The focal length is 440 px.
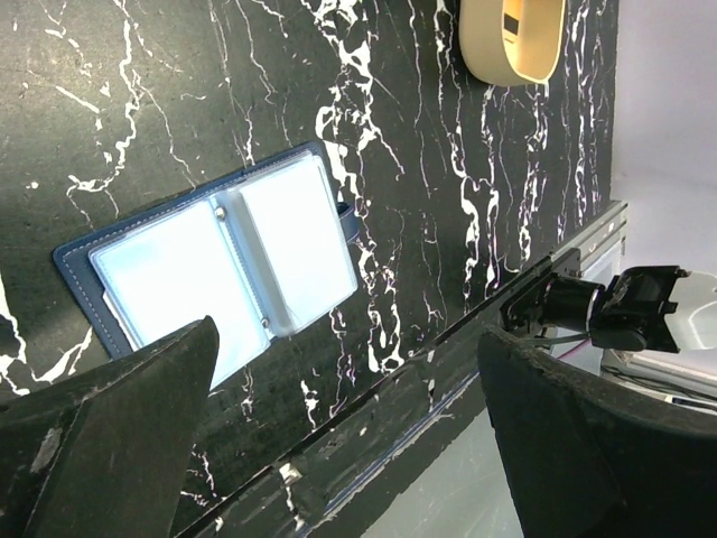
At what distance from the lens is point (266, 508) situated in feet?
0.988

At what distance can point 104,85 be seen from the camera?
19.3cm

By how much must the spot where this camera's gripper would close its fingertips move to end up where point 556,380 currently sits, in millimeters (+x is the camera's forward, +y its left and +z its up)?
(-58, -45, -4)

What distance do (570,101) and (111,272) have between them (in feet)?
1.740

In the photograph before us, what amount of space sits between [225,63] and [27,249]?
131 mm

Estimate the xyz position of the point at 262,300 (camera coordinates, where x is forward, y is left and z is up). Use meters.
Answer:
(0.258, 0.051, -0.017)

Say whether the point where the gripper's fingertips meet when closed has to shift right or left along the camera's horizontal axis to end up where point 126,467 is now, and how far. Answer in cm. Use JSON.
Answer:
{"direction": "left", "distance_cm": 4.5}

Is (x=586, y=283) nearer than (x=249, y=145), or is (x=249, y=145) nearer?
(x=249, y=145)

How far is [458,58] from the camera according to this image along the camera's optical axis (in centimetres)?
36.0

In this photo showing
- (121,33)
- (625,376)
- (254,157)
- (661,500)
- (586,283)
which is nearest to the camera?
(661,500)

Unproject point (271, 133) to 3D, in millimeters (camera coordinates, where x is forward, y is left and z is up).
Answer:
(254, 46, 80)

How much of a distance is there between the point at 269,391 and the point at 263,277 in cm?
8.1

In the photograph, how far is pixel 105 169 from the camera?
199 millimetres

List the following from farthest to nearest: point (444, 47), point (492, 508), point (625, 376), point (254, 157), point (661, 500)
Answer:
point (625, 376) → point (492, 508) → point (444, 47) → point (254, 157) → point (661, 500)

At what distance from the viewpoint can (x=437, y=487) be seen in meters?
0.453

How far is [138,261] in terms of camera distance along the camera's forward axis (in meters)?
0.205

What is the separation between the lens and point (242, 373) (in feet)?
0.878

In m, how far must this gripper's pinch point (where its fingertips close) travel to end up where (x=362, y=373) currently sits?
0.203

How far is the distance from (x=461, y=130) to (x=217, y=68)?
22.4 centimetres

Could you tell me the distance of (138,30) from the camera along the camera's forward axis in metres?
0.198

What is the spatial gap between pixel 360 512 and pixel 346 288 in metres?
0.210

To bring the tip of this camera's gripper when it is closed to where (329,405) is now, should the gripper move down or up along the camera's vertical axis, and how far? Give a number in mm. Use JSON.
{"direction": "down", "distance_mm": 79}

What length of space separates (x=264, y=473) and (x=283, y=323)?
110 mm

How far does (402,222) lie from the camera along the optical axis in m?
0.346

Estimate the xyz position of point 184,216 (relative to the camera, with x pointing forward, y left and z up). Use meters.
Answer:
(0.218, 0.083, 0.027)

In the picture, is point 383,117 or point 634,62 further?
point 634,62

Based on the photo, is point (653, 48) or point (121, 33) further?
point (653, 48)
